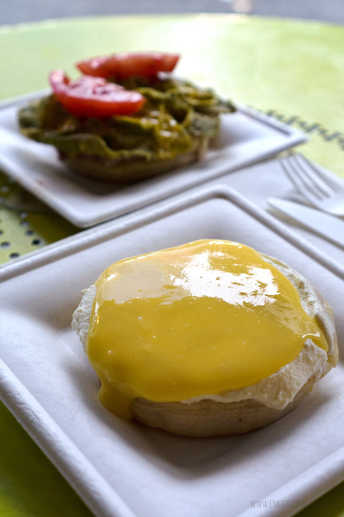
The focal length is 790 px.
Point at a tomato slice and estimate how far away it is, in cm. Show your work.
Position in the image: (129, 64)
Edges: (77, 67), (177, 60)
Span in the image = sqrt((177 - 77)^2 + (67 - 60)^2) = 100 px
True span: about 6.1 cm
Depth = focal length * true span / span in the image = 790 * 6.1 / 100 = 48.2 cm
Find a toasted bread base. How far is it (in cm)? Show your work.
Position in the image: (212, 415)
Edges: (136, 418), (311, 389)
Span in the image = sqrt((311 - 136)^2 + (418 - 389)^2) = 177 px
True span: about 6.2 cm
Depth = focal length * true span / span in the image = 790 * 6.2 / 177 = 27.7 cm
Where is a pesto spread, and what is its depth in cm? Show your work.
Position in the image: (133, 132)
Edges: (22, 132), (234, 109)
Span in the image = sqrt((234 - 22)^2 + (132 - 109)^2) = 213 px
True span: about 11.6 cm
Depth = focal length * true span / span in the image = 790 * 11.6 / 213 = 43.0 cm
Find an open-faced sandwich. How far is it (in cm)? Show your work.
Position in the image: (204, 338)
Edges: (74, 328), (336, 343)
Span in the image = sqrt((336 - 74)^2 + (343 - 328)^2) = 262 px
True span: about 9.4 cm
Depth = focal length * true span / span in the image = 790 * 9.4 / 262 = 28.3 cm
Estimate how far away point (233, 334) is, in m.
0.279
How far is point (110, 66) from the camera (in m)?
0.476
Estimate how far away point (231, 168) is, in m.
0.420
